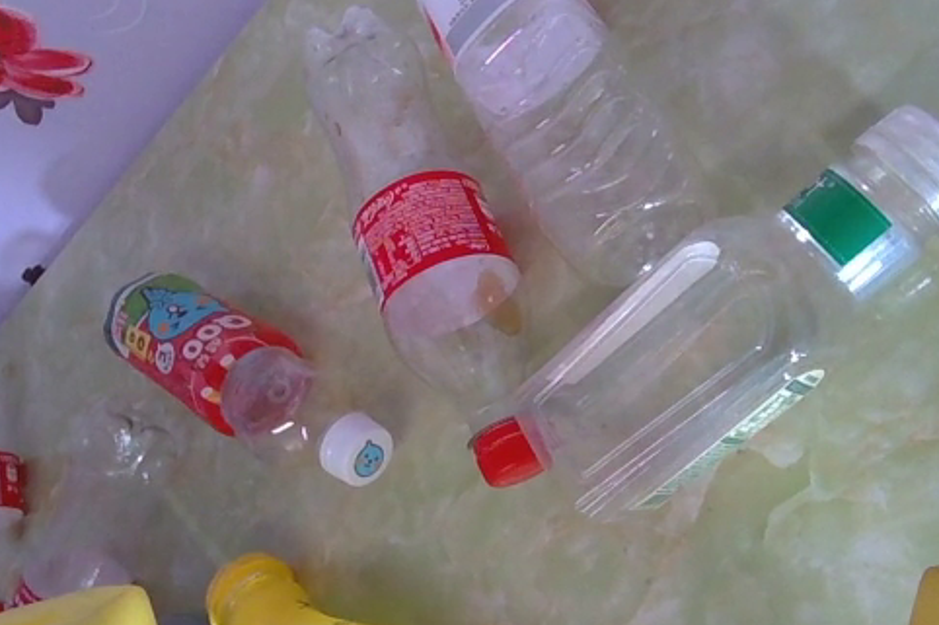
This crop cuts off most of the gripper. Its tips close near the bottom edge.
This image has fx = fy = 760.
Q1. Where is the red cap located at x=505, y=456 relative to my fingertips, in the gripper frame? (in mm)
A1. 7 mm left, then 98 mm down, then 173 mm forward

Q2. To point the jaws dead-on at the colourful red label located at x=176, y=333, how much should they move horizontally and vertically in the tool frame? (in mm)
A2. 182 mm left, then 103 mm down

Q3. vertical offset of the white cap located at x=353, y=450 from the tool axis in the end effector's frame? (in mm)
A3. 126 mm down

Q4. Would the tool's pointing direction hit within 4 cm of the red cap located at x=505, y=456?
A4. no

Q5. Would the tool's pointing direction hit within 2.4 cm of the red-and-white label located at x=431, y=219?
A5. no

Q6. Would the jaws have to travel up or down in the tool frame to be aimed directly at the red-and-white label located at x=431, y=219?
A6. down

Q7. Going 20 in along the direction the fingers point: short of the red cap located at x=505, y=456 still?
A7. no

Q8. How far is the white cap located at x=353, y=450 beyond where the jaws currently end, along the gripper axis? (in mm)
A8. ~215 mm

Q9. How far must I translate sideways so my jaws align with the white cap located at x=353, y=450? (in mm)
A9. 76 mm left

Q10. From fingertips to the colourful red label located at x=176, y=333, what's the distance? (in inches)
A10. ~14.0 in

